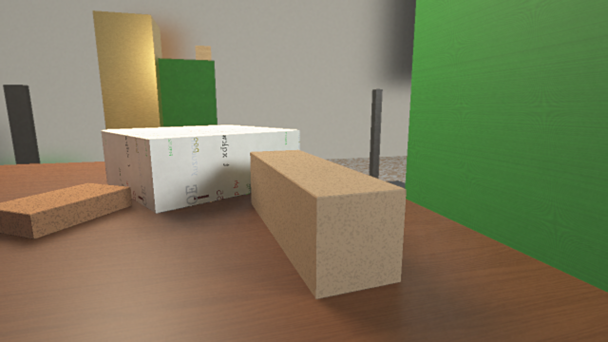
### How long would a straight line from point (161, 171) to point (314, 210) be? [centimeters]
26.4 cm.

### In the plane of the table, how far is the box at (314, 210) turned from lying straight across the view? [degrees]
71 deg.

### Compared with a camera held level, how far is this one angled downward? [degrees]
11 deg.

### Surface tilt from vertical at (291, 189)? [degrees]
0 deg.

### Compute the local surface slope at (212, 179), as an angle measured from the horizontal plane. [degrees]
90 deg.

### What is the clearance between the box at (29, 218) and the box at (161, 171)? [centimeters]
1.0 cm.

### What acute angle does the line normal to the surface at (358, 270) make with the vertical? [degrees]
90 deg.

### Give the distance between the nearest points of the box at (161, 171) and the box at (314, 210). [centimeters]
4.9 cm.

